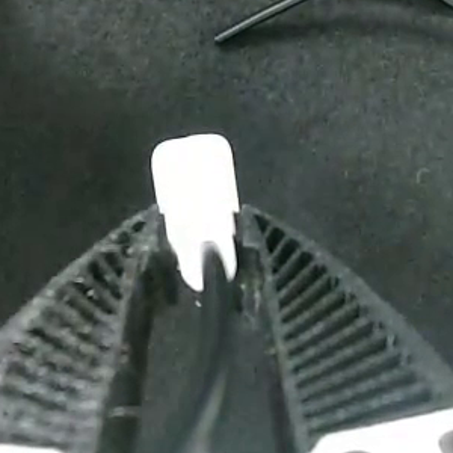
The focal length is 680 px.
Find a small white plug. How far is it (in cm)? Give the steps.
Position in the image: (197, 172)
Edges: (163, 218), (239, 205)
Size in the image = sqrt((239 - 163)**2 + (218 - 205)**2) = 77 px
True size ~ 1.5 cm
Depth = focal length * true size / size in the image = 680 * 1.5 / 77 = 13.2 cm
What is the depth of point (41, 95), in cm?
20.6
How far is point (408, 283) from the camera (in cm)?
18.6
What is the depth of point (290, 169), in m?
0.197
